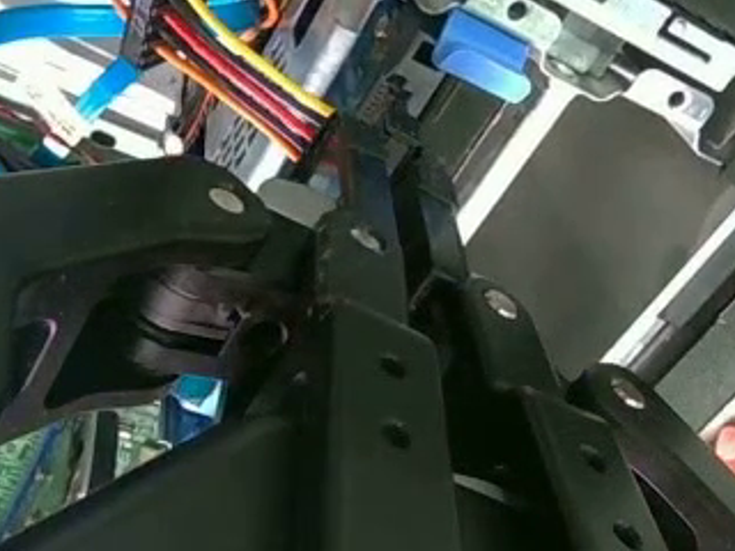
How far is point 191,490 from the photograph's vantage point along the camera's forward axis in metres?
0.079

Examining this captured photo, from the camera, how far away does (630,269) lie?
0.221 metres

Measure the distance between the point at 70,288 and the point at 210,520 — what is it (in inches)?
1.18

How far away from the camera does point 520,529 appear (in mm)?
94

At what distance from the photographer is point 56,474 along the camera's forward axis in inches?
13.92

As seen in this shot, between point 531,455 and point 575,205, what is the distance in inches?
6.51

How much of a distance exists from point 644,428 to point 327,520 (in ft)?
0.202

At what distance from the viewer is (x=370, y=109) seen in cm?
16.9

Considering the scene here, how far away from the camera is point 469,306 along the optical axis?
0.128 m

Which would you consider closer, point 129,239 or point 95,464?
point 129,239

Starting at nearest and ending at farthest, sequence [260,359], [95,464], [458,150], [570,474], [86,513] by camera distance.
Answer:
1. [86,513]
2. [570,474]
3. [260,359]
4. [458,150]
5. [95,464]

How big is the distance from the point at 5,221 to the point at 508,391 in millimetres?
60

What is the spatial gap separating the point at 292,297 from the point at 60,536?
53 millimetres

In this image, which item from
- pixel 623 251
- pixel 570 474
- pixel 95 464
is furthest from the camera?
pixel 95 464

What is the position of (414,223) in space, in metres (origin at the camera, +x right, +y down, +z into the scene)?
(0.007, -0.008, 0.145)

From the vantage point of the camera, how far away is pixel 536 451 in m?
0.098

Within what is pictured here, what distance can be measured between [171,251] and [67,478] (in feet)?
0.867

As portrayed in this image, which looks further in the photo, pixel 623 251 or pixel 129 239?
pixel 623 251

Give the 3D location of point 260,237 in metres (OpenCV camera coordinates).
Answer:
(-0.014, -0.005, 0.117)

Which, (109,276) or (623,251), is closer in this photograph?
(109,276)

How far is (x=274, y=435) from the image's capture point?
0.293ft

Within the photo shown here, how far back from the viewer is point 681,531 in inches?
4.45

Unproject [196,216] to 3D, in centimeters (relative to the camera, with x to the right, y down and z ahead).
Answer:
(-2.1, -0.7, 10.9)
